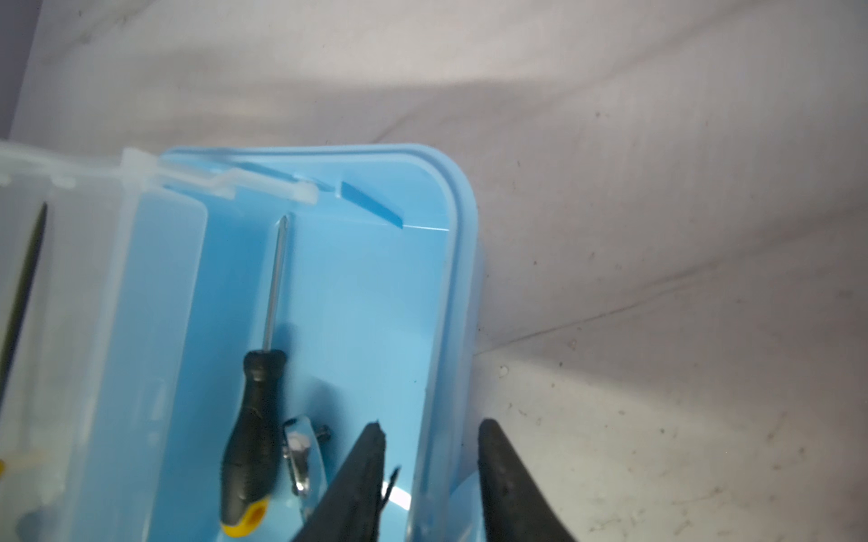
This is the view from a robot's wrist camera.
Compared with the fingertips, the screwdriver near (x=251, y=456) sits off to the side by 4 inches to the left.
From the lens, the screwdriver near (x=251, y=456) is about 6 inches away.
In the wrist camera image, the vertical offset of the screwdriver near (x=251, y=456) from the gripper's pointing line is 3 inches down.
